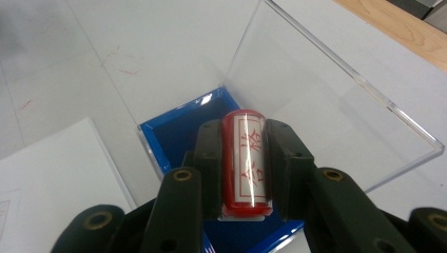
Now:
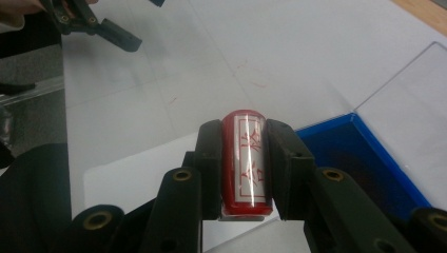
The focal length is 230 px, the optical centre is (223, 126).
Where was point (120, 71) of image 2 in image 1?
out of view
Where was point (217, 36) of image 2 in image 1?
[88, 23]
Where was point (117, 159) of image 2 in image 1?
out of view
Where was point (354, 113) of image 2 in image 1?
[222, 87]
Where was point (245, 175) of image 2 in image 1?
moved
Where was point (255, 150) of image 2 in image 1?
moved
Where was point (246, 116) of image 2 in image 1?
moved
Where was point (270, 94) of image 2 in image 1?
[141, 80]
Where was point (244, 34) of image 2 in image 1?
[118, 17]
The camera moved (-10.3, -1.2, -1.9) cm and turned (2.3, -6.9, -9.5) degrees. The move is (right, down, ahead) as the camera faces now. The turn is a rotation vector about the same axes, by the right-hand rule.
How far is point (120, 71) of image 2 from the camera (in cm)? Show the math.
In image 1: out of view, so can't triangulate
Depth ≈ 29.0 cm
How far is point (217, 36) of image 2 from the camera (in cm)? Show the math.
In image 1: (88, 23)
Lens distortion: small
With the camera's turn undone = (88, 23) rotated by (-2.3, 6.9, 9.5) degrees = (141, 22)
Shift in x = 141 - 217 = -76 px
Pixels from centre = 141 - 223 = -82 px
Depth = (focal length * move right - pixels from centre * move ahead) / shift = (230 * (-10.3) - (-82) * (-1.9)) / (-76) = (-2369 - 155.8) / (-76) = -2524.8 / (-76) = 33.2 cm
